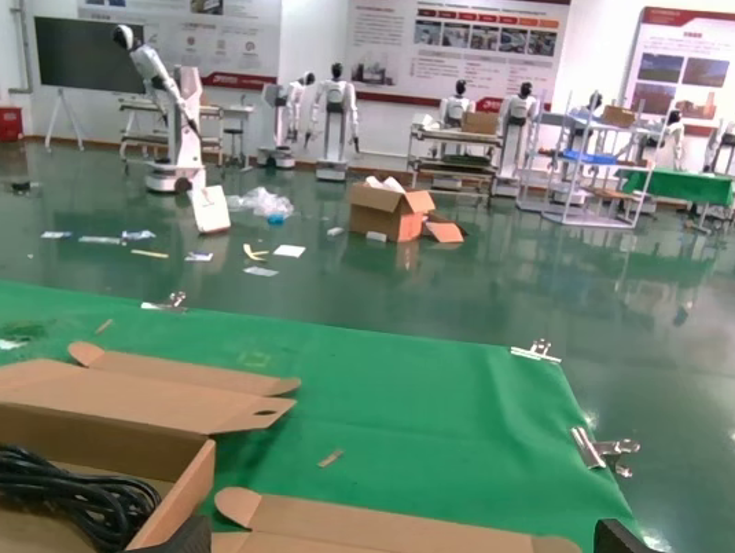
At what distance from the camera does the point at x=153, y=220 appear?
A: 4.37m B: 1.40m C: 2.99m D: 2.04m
A
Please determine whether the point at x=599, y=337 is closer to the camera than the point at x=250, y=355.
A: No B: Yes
A
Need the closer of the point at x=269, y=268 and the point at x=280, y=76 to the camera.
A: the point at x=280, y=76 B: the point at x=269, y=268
B
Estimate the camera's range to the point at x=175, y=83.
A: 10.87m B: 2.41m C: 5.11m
C
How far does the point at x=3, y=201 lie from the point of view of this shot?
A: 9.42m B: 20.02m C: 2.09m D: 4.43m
D
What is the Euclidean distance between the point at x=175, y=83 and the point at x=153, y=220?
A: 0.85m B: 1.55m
B
